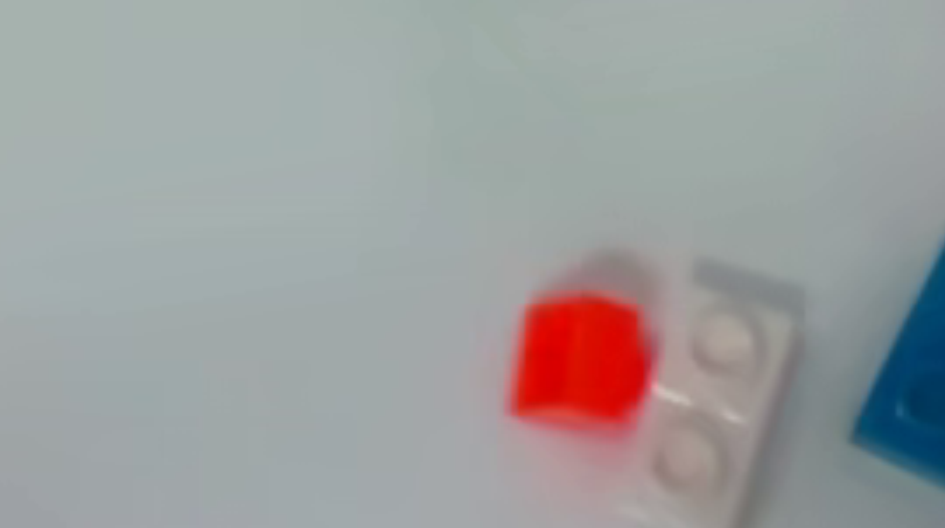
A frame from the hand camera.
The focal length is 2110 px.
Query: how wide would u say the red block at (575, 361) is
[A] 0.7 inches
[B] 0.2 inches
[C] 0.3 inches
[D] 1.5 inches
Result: A
